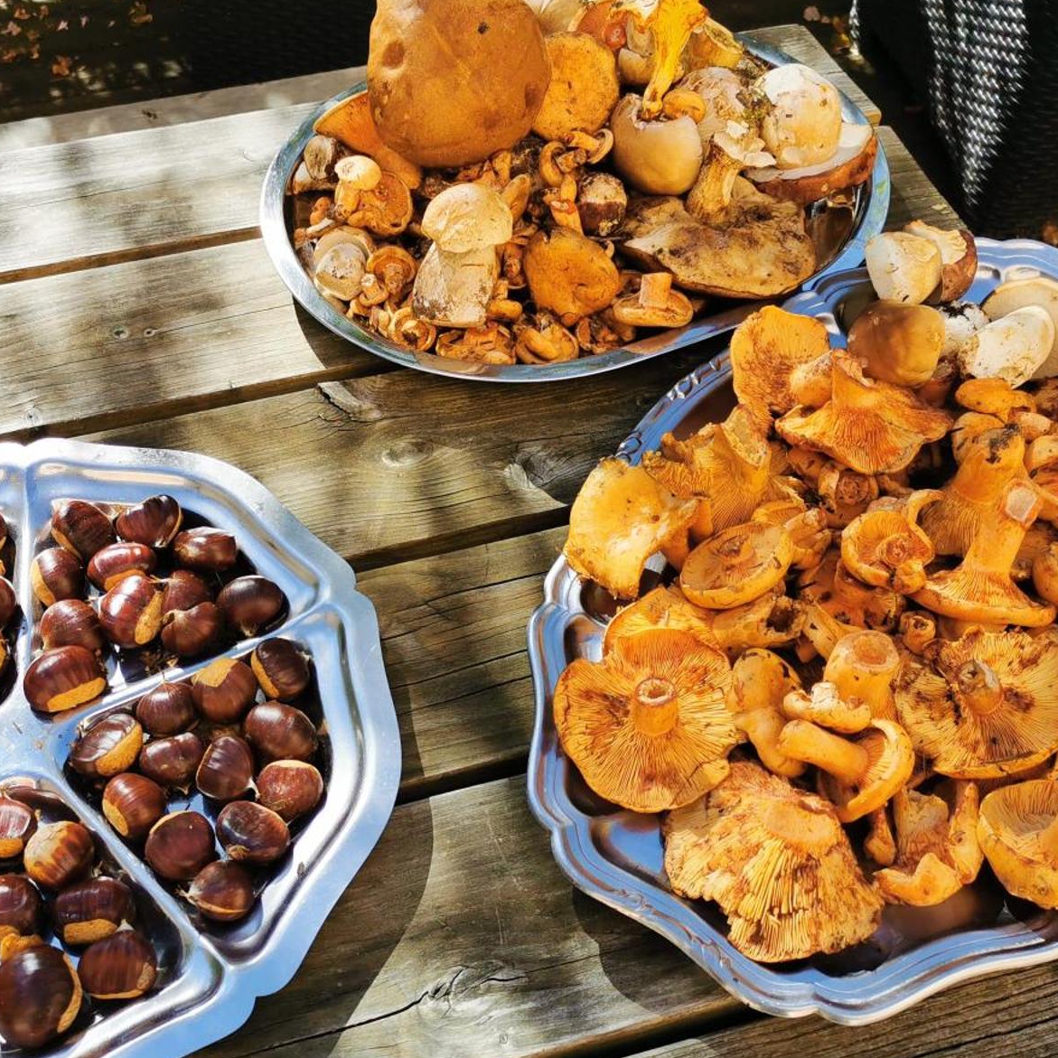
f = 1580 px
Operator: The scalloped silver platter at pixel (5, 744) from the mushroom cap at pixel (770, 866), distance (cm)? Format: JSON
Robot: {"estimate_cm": 33.6}
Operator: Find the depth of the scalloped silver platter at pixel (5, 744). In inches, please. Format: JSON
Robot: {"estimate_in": 27.8}
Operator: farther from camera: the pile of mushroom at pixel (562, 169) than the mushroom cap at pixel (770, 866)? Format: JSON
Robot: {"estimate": true}
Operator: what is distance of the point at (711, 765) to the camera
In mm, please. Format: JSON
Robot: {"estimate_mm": 662}
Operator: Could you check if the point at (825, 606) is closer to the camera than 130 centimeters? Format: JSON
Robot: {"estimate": true}
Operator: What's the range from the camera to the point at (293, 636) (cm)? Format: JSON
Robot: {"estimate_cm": 74.6}
